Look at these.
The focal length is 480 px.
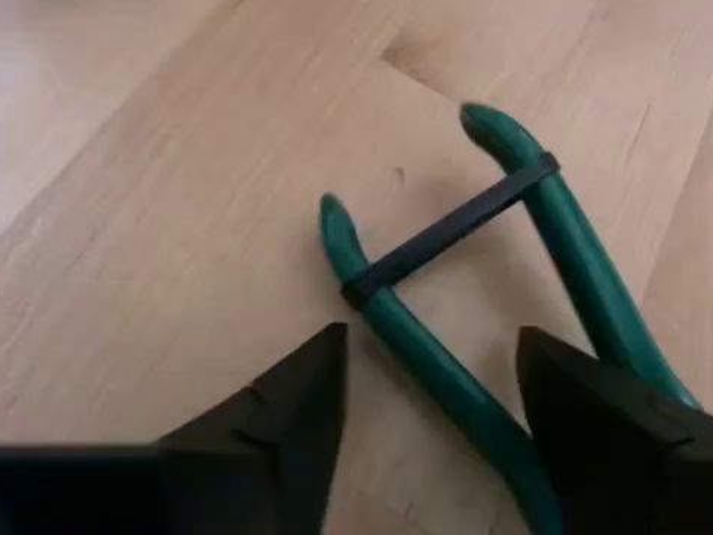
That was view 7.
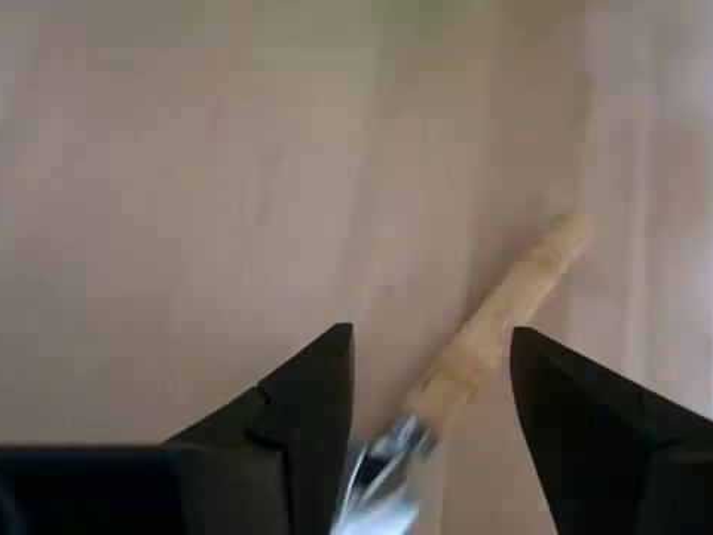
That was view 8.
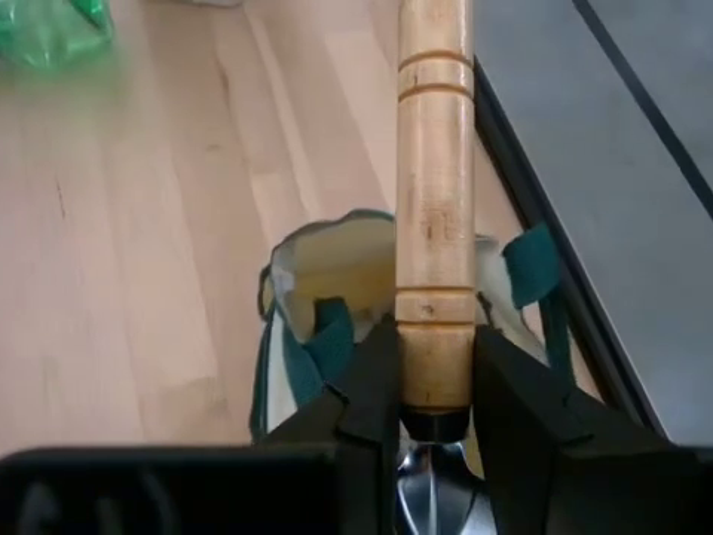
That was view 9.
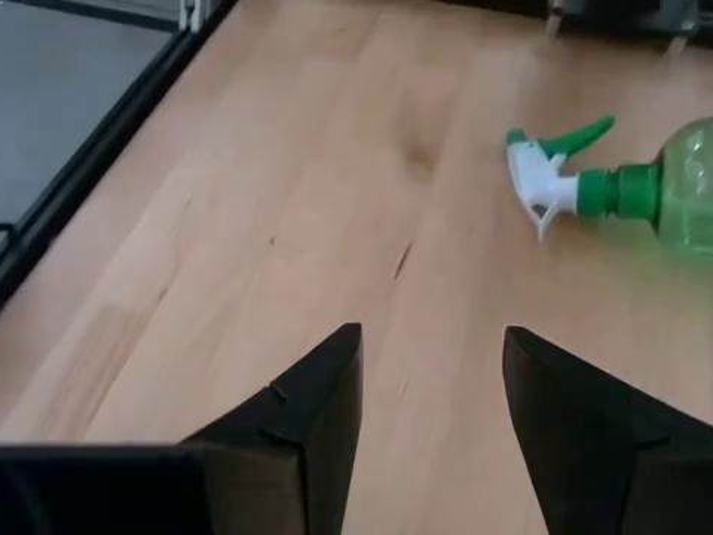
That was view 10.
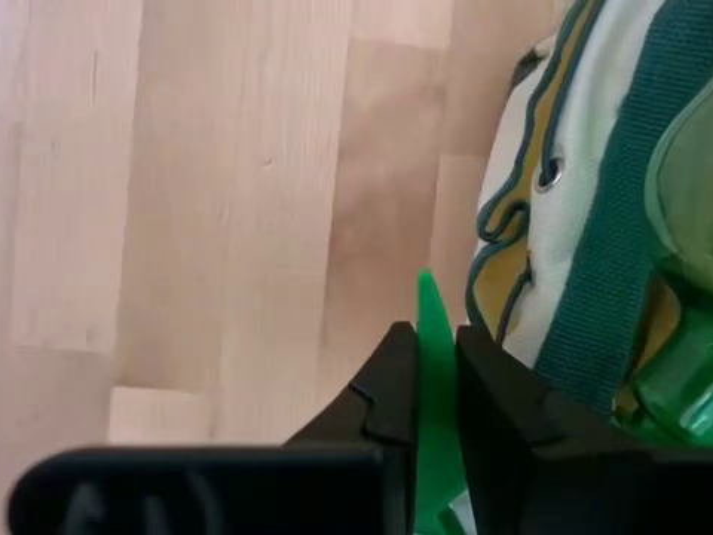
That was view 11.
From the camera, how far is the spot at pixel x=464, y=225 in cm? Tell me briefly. 23 cm or so.
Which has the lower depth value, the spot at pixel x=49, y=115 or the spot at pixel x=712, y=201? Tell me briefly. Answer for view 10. The spot at pixel x=712, y=201, I think.
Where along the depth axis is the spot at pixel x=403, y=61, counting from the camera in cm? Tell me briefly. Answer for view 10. Roughly 41 cm.
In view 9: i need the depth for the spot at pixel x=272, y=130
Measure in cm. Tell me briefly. Maybe 38 cm.
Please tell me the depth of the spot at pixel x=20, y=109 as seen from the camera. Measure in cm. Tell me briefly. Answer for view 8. Roughly 13 cm from the viewpoint.
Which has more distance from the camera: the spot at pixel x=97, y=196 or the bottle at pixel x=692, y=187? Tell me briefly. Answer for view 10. The spot at pixel x=97, y=196 is farther.
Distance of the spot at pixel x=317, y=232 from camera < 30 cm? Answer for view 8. yes
